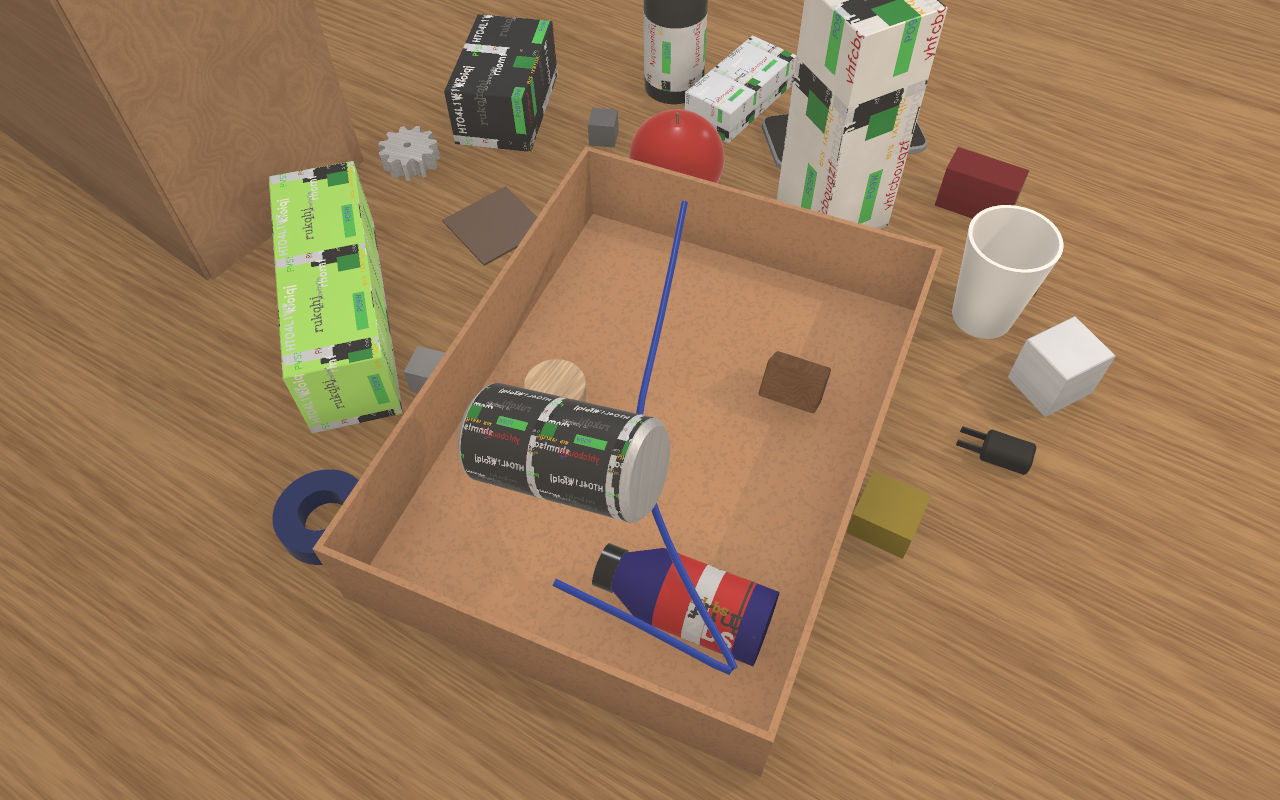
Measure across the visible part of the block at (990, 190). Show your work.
Actual span: about 6.4 cm
Edges: (944, 175), (1017, 199)
Span in pixels = sqrt((1017 - 944)^2 + (199 - 175)^2) = 77 px
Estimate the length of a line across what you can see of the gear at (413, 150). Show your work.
Actual span: about 5.3 cm
Edges: (381, 159), (437, 145)
Span in pixels = sqrt((437 - 381)^2 + (159 - 145)^2) = 58 px
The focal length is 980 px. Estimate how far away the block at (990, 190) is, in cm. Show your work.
Depth = focal length * actual span / span in pixels = 980 * 6.4 / 77 = 81.5 cm
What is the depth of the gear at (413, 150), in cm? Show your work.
Depth = focal length * actual span / span in pixels = 980 * 5.3 / 58 = 89.6 cm
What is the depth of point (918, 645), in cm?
64.2
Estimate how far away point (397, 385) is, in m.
0.757
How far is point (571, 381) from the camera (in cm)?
72.6
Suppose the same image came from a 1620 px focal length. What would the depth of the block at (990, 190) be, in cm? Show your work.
Depth = focal length * actual span / span in pixels = 1620 * 6.4 / 77 = 134.6 cm
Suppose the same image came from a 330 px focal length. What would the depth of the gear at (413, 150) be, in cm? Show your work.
Depth = focal length * actual span / span in pixels = 330 * 5.3 / 58 = 30.2 cm
